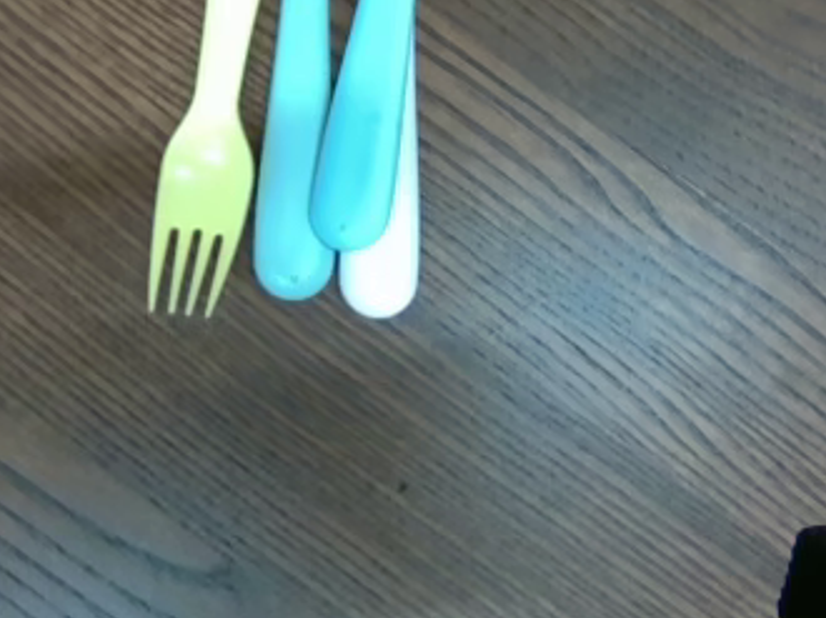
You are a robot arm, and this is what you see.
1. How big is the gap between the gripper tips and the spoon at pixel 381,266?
I'd put it at 13.3 centimeters.
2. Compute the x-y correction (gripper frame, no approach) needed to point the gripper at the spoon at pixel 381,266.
It's 0.3 centimeters left and 2.6 centimeters down in the gripper's frame.
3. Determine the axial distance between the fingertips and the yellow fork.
About 14.0 centimeters.
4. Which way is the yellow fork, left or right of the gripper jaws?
Left!
